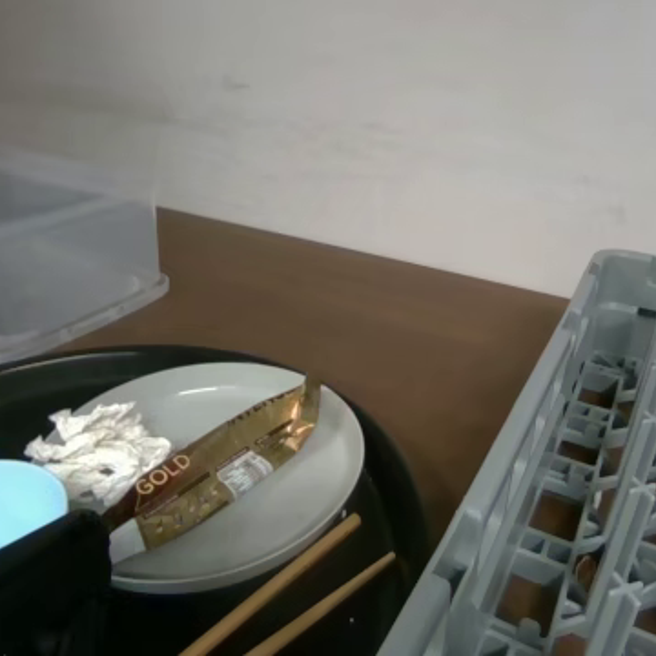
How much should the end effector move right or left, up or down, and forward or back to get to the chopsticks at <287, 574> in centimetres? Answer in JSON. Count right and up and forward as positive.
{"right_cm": -5.1, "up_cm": -15.9, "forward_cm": 14.0}
